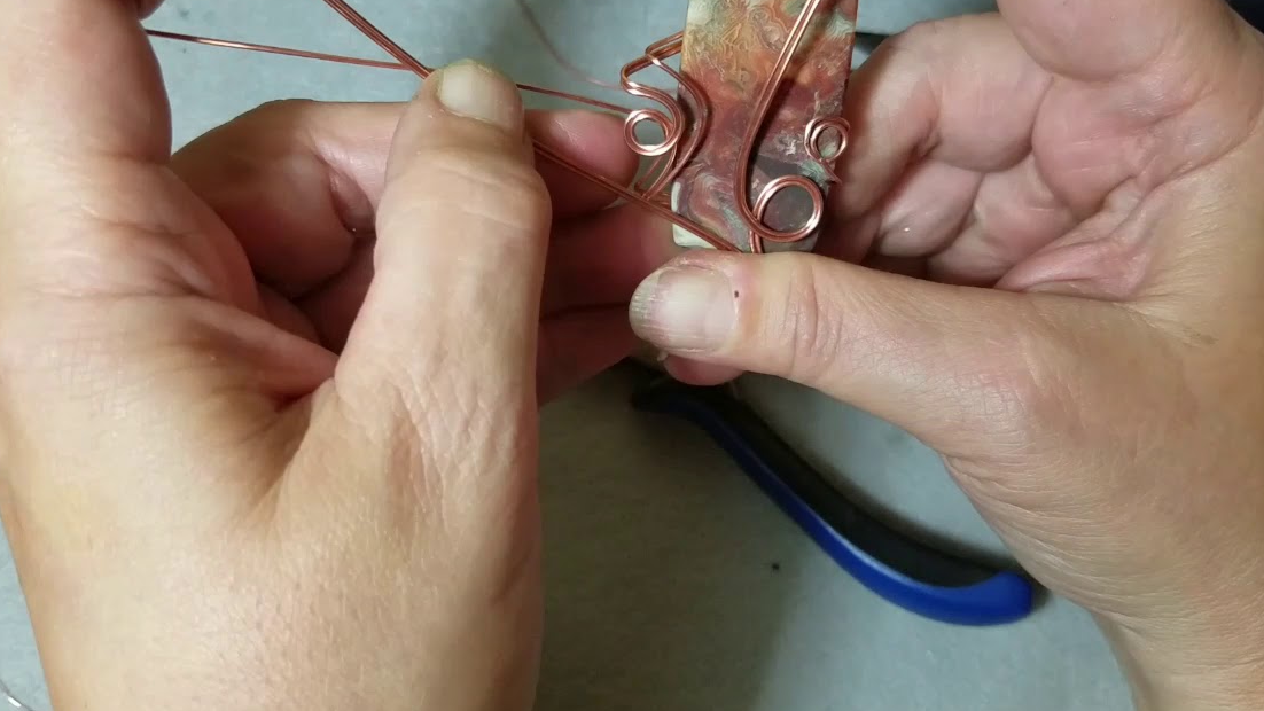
The segment joining pixel (1185,528) and the blue handled tool at (844,518) has a length of 0.066 m.
The direct distance between pixel (310,163) and pixel (82,30) works out to 0.044 m.
The blue handled tool at (844,518) lies at roughly 0.229 m from the camera.
Judging by eye, pixel (1185,528) is 0.176 m from the camera.
Pixel (310,163) has a depth from the camera of 0.200 m.
